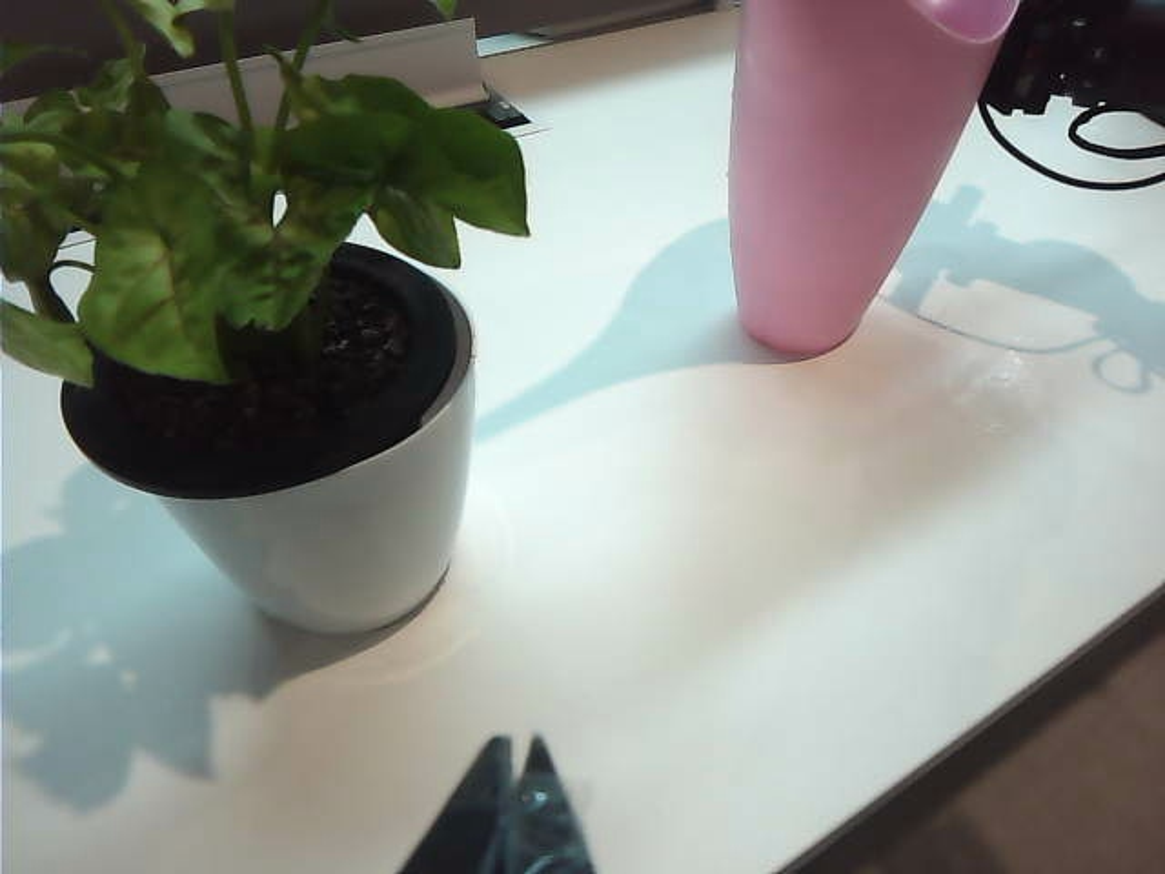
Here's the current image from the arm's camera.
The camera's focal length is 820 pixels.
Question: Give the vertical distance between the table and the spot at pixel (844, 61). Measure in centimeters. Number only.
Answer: 19

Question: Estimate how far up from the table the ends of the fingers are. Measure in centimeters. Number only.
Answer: 23

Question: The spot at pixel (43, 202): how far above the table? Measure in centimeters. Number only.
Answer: 21

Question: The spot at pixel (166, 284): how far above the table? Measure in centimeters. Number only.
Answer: 21

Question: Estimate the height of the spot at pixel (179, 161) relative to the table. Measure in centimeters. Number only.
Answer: 22

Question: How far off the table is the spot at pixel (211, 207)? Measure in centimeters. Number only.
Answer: 22

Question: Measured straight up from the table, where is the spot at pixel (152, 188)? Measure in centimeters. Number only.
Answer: 22

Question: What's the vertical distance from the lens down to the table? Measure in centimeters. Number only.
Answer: 32

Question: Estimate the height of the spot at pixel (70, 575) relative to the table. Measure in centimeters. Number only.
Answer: 0

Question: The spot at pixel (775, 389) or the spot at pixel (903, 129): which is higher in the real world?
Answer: spot at pixel (903, 129)

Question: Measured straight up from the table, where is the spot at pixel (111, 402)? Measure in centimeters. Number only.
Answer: 13

